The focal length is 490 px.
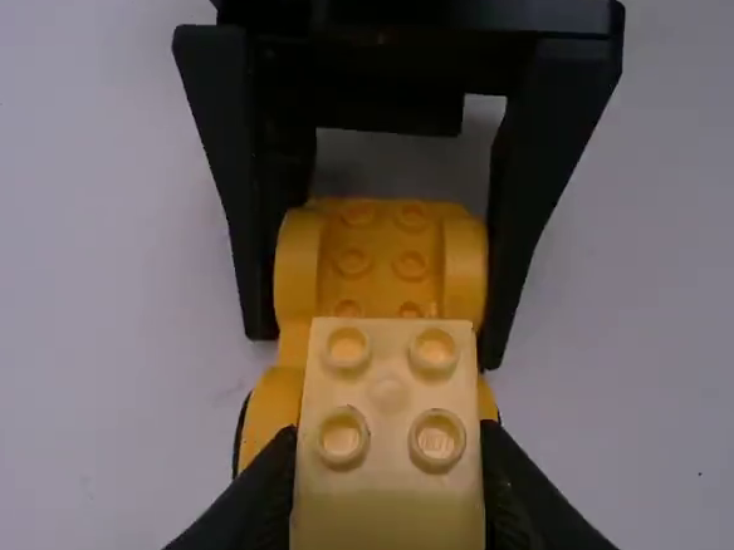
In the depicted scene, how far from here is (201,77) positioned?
0.112 metres

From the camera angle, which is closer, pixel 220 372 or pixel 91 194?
pixel 220 372

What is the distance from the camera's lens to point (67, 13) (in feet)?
0.727

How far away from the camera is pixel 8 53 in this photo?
20.8cm

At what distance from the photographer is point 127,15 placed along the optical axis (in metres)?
0.221

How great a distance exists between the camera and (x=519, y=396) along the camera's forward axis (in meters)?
0.140

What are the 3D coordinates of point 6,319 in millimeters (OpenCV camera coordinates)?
(-109, 13, 152)

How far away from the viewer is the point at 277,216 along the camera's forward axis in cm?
13.5

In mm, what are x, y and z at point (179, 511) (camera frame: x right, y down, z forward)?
(-48, 61, 127)

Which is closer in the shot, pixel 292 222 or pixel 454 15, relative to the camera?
pixel 454 15

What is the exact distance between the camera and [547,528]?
0.057 metres

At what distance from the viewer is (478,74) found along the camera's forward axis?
0.124 meters

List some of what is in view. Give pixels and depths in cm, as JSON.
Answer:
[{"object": "pale yellow block", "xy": [390, 387], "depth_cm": 8.9}]

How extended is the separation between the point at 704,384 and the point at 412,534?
0.113 metres

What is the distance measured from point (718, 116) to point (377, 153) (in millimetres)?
144

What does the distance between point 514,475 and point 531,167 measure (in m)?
0.068

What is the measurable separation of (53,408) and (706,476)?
0.181 meters

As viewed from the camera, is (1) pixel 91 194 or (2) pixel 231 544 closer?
(2) pixel 231 544
